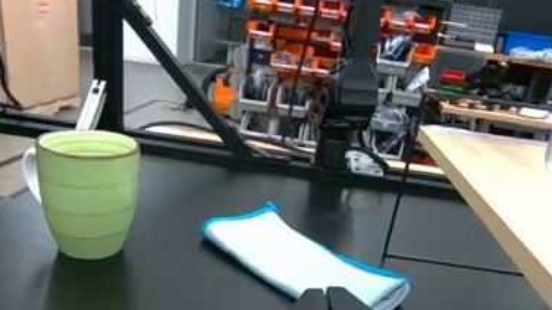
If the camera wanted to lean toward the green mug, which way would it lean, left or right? left
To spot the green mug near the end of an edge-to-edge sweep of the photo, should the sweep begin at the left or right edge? right
